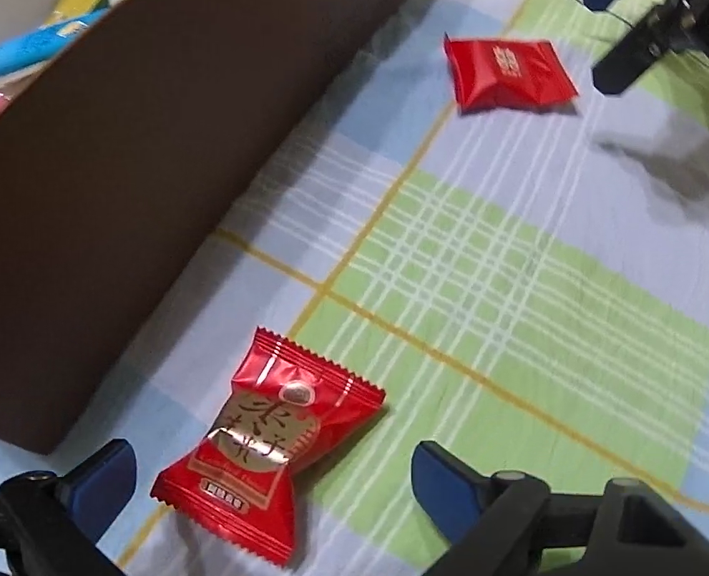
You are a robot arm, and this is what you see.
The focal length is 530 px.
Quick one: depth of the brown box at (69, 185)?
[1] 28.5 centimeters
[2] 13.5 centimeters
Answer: 2
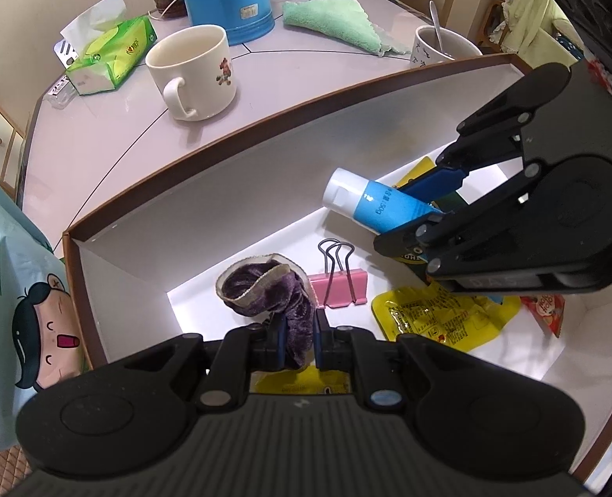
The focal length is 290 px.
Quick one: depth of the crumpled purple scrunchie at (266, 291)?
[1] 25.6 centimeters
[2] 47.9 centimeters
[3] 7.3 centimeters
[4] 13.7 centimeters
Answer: 4
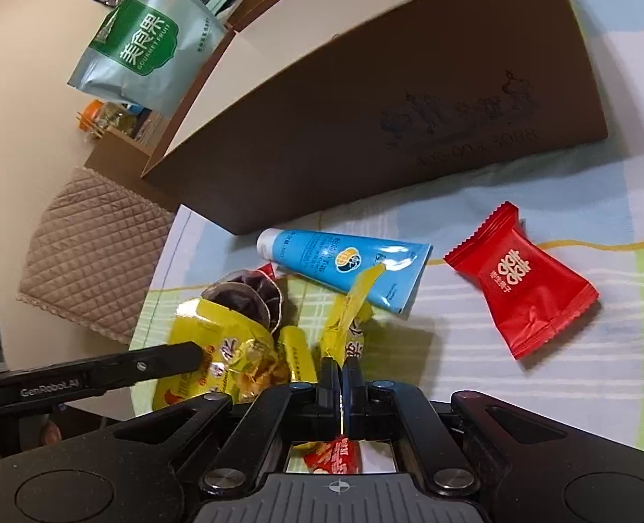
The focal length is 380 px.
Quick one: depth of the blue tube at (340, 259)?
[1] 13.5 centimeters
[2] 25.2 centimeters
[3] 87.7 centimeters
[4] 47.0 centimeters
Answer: 2
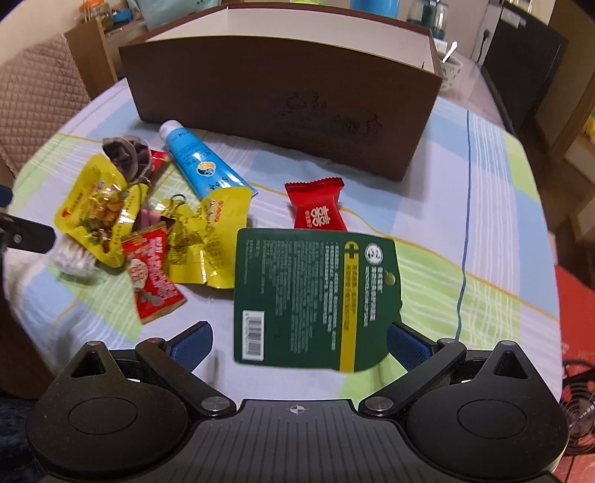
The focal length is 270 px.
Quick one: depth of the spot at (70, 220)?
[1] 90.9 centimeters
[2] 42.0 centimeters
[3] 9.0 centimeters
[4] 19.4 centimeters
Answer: 4
